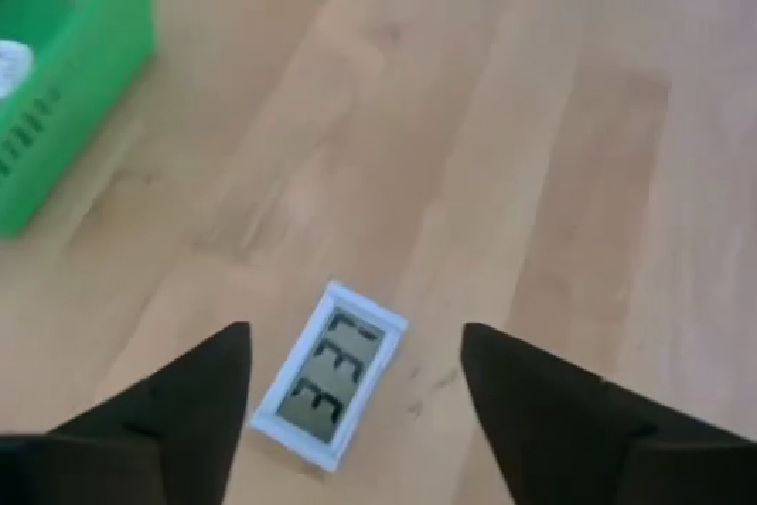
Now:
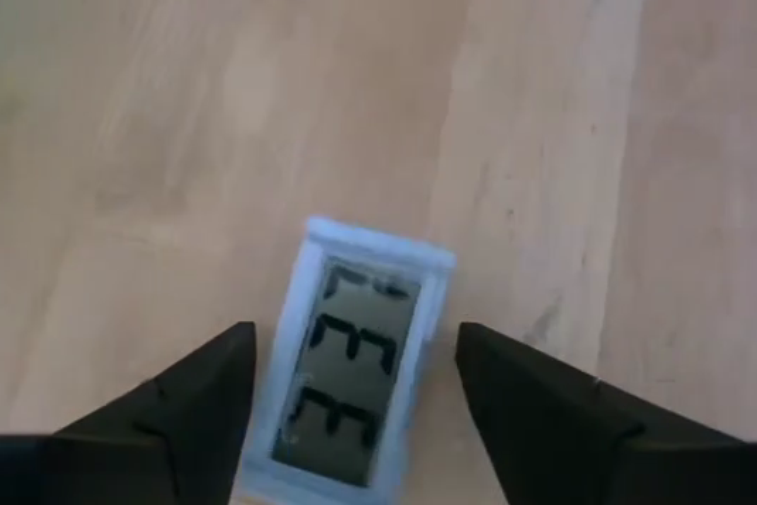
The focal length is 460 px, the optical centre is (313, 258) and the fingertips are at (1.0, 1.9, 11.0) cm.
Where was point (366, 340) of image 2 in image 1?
[347, 360]
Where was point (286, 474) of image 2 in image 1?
[282, 424]
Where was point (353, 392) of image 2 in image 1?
[332, 387]
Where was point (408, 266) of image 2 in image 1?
[380, 322]
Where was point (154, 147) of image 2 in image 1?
[241, 218]
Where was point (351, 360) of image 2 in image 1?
[335, 369]
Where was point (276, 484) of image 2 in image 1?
[275, 428]
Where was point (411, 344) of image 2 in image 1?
[372, 365]
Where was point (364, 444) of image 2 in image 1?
[332, 419]
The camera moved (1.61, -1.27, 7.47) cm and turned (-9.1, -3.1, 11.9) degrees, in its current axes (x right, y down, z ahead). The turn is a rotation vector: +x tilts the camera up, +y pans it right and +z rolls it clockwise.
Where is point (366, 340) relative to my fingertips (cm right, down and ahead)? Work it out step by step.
Same point in image 1: (347, 360)
Lens distortion: small
Without the rotation = (347, 360) rotated by (9.1, 3.1, -11.9) degrees = (384, 275)
Shift in y = 275 - 340 = -65 px
Pixels from centre = 275 - 258 = 17 px
Depth = (focal length * move down - pixels from centre * move ahead) / shift = (460 * (-1.27) - 17 * 7.47) / (-65) = (-584.2 - 126.99) / (-65) = -711.19 / (-65) = 10.9 cm
Right of the camera = (x - centre x) * depth / focal length = (366 - 313) * 10.9 / 460 = 1.3 cm
Down from the camera = (y - centre y) * depth / focal length = (340 - 258) * 10.9 / 460 = 1.9 cm
From the fingertips = (right, down, depth) - fingertips = (1.3, 1.9, 10.9) - (1.0, 1.9, 11.0) = (0.3, 0.0, -0.1) cm
If I closed now, would that point be between the fingertips? yes
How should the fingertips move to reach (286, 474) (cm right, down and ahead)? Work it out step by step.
Same point in image 1: (282, 424)
Lens distortion: small
Without the rotation = (282, 424) rotated by (9.1, 3.1, -11.9) degrees = (334, 346)
Shift in y = 346 - 474 = -128 px
Pixels from centre = 346 - 258 = 88 px
Depth = (focal length * move down - pixels from centre * move ahead) / shift = (460 * (-1.27) - 88 * 7.47) / (-128) = (-584.2 - 657.36) / (-128) = -1241.56 / (-128) = 9.7 cm
Right of the camera = (x - centre x) * depth / focal length = (286 - 313) * 9.7 / 460 = -0.6 cm
Down from the camera = (y - centre y) * depth / focal length = (474 - 258) * 9.7 / 460 = 4.6 cm
From the fingertips = (right, down, depth) - fingertips = (-0.6, 4.6, 9.7) - (1.0, 1.9, 11.0) = (-1.6, 2.7, -1.3) cm
If I closed now, would that point be between the fingertips? no
